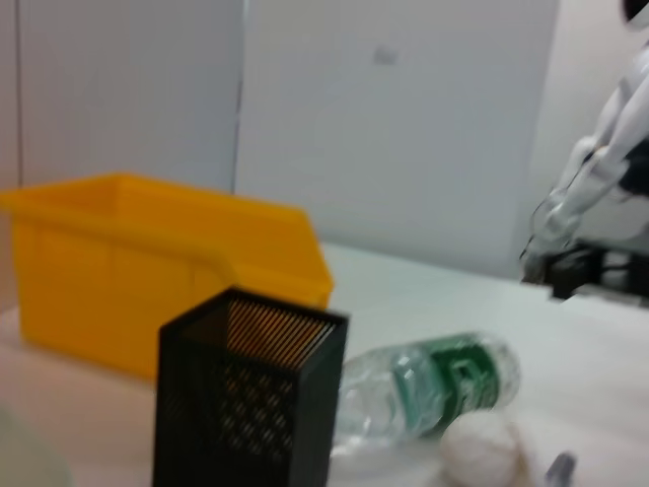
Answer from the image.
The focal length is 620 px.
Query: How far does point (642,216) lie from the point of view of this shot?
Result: I'd say 2.422 metres.
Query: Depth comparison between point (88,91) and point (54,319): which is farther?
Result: Point (88,91) is further.
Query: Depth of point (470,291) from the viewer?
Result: Roughly 0.733 metres.
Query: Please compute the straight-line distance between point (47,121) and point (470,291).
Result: Straight line: 0.485 metres.
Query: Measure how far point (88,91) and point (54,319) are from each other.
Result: I get 0.225 metres.
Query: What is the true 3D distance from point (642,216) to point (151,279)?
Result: Approximately 2.433 metres.
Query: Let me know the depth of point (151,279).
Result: Close to 0.416 metres.
